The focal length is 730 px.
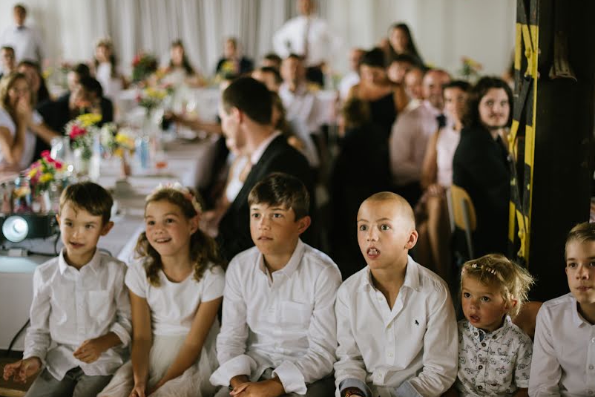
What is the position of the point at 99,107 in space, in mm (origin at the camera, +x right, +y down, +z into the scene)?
(-1408, -642, 5198)

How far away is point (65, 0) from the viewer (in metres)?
12.0

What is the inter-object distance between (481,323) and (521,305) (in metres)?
0.19

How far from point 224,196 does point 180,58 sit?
530cm

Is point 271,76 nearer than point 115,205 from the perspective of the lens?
No

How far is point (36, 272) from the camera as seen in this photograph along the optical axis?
2.47m

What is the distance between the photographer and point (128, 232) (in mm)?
3114

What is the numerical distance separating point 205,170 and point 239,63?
529cm

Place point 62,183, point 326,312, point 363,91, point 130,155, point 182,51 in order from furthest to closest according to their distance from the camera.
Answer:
point 182,51 → point 363,91 → point 130,155 → point 62,183 → point 326,312

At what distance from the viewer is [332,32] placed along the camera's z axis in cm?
1064

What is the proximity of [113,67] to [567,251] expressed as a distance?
25.9ft

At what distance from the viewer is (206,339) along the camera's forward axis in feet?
8.11

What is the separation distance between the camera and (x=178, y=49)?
28.6 ft

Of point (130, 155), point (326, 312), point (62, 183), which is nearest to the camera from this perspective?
point (326, 312)

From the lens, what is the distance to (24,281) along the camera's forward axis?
272 centimetres

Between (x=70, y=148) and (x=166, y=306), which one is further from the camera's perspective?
(x=70, y=148)

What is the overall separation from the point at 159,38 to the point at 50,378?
33.5 ft

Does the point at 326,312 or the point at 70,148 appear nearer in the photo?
the point at 326,312

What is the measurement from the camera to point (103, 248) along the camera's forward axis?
293 cm

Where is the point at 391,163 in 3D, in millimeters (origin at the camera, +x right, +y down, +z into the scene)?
(613, -227, 4775)

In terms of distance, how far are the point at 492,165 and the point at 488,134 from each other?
180mm

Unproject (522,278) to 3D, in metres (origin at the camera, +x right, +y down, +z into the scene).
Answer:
(0.63, 0.23, 2.05)

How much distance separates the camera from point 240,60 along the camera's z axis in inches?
404
